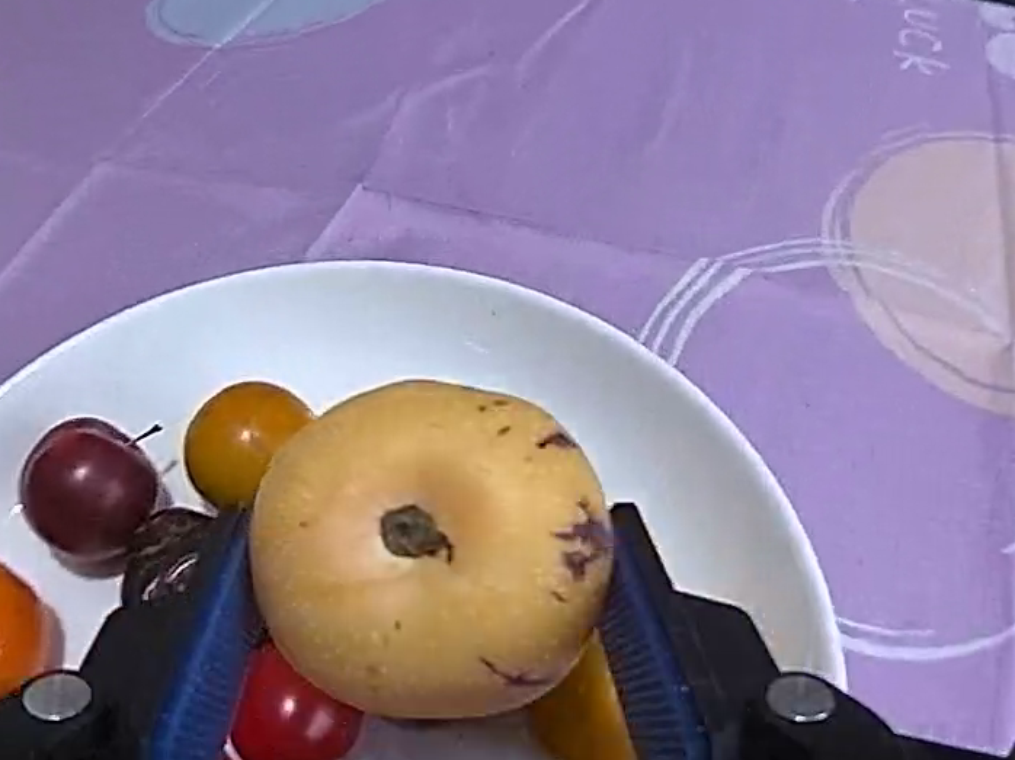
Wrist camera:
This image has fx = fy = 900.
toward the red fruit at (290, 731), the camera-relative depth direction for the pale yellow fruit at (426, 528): farther
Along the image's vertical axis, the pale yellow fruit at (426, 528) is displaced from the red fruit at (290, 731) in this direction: up.
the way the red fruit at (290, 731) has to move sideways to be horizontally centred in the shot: right.
